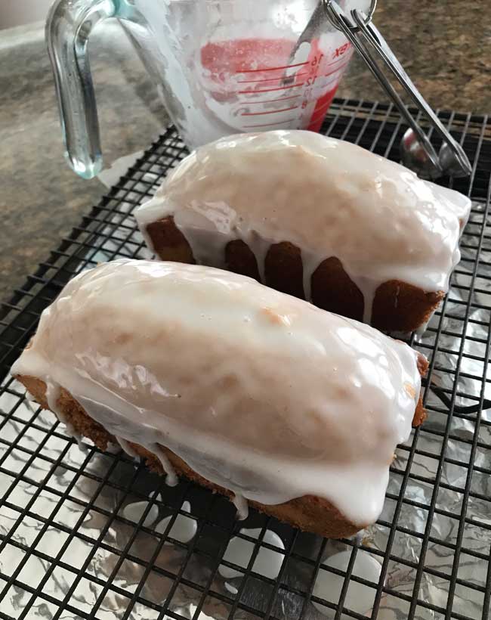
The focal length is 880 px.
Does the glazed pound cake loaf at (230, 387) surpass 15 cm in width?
No
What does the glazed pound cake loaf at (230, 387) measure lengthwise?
14.0 cm
